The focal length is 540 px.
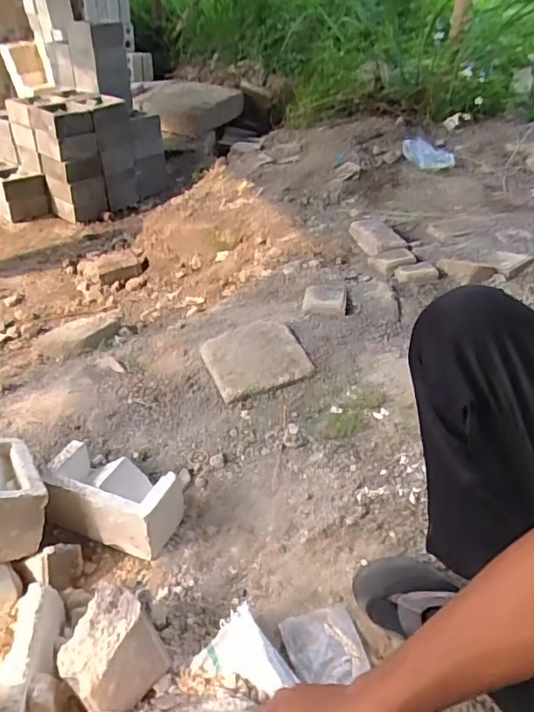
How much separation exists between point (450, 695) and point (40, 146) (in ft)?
8.23

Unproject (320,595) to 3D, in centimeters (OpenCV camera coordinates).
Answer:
(7.6, 34.0, 76.7)

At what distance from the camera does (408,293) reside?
1.41 metres

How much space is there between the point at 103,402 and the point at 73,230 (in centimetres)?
164.3

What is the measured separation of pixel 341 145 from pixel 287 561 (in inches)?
76.71

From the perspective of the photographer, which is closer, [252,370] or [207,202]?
[252,370]

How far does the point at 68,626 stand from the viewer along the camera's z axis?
0.71m

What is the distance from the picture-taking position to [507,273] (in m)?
1.50

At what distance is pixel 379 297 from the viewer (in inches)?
53.73

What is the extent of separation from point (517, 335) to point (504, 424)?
85 mm

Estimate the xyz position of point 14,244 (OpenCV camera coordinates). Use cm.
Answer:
(-112.6, -49.7, 238.5)

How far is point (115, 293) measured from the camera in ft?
6.34

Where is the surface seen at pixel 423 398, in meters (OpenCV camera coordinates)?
(0.166, 0.046, 0.578)

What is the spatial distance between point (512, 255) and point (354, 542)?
1.11 metres

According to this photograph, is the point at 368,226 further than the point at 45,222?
No

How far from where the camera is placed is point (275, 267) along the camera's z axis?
5.341ft

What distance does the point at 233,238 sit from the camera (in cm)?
183.1

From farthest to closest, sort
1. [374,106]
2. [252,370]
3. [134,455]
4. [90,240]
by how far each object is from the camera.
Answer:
[374,106], [90,240], [252,370], [134,455]

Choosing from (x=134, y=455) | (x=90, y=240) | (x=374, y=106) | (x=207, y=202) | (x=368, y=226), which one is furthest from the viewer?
(x=374, y=106)

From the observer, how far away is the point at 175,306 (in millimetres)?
1797

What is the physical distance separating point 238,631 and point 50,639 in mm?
232

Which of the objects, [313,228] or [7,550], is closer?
[7,550]

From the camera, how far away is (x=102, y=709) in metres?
0.60
